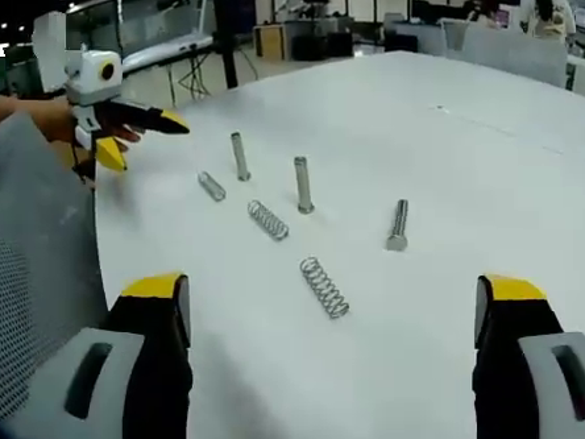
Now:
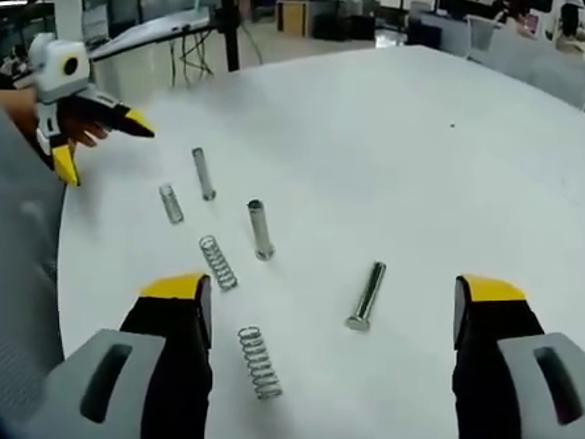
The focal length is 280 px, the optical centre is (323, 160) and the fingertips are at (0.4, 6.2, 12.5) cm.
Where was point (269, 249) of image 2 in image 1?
[310, 205]
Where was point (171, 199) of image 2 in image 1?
[211, 182]
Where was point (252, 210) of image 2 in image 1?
[297, 164]
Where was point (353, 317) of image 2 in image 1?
[392, 236]
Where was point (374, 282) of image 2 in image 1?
[401, 212]
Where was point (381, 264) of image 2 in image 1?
[404, 200]
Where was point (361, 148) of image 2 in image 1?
[367, 130]
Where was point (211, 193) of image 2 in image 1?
[246, 174]
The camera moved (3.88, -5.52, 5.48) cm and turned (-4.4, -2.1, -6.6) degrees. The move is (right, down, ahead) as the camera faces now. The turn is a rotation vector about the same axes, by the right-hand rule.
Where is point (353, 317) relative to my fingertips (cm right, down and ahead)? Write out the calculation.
In image 1: (392, 236)
Lens distortion: too large to triangulate
Depth by eye ≈ 17.4 cm
Right of the camera ≈ 2.1 cm
Down from the camera ≈ 11.0 cm
Offset = (right, down, depth) − fingertips = (2.1, 11.0, 17.4) − (0.4, 6.2, 12.5) = (1.7, 4.8, 4.9) cm
Would the fingertips close on that exact spot? no
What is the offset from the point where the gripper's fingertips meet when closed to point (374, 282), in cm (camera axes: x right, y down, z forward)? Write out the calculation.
In image 1: (401, 212)
Lens distortion: too large to triangulate
Depth by eye ≈ 19.8 cm
Right of the camera ≈ 3.9 cm
Down from the camera ≈ 9.3 cm
Offset = (right, down, depth) − fingertips = (3.9, 9.3, 19.8) − (0.4, 6.2, 12.5) = (3.5, 3.1, 7.3) cm
Would the fingertips close on that exact spot? no
